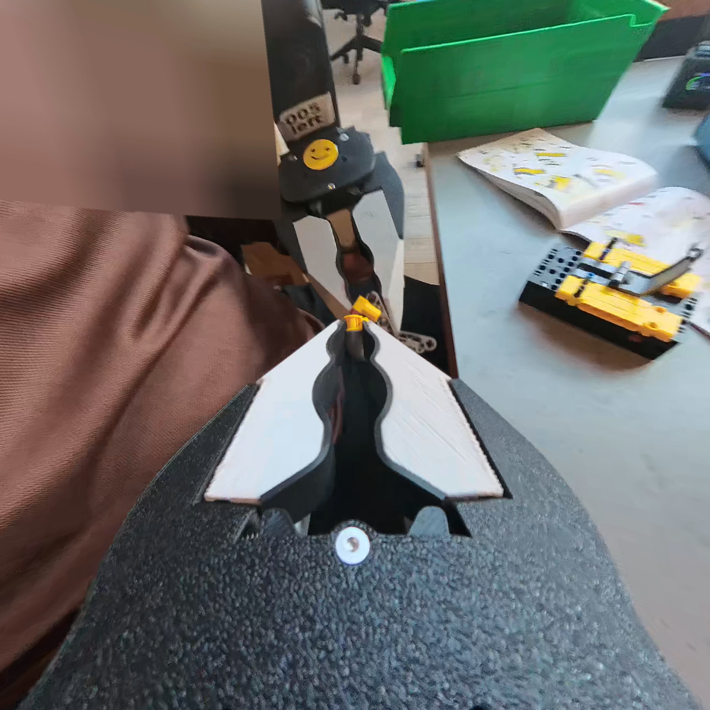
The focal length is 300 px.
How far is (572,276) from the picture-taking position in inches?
9.18

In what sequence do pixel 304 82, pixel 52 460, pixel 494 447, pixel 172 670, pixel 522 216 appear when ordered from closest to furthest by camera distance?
pixel 172 670, pixel 494 447, pixel 52 460, pixel 304 82, pixel 522 216

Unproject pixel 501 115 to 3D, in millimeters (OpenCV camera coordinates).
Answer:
(196, -321, 399)

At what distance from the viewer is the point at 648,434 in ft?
0.647

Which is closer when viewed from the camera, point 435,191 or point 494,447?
point 494,447

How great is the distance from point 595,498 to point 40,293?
1.030 feet

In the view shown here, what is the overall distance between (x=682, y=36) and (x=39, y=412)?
896mm

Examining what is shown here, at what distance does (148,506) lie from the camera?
6.1 cm

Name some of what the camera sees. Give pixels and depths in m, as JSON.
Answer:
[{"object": "connector", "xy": [353, 322], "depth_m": 0.148}]

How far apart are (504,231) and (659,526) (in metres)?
0.271

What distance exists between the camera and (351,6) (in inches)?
84.04

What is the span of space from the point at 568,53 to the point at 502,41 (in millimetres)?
83

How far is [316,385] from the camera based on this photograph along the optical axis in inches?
3.71

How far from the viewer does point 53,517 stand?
125 mm

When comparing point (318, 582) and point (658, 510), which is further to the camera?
point (658, 510)

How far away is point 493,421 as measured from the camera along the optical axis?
0.082 meters

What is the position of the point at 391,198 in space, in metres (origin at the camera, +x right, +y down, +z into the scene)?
(0.025, -0.105, 0.201)

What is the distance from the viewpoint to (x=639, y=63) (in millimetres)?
486
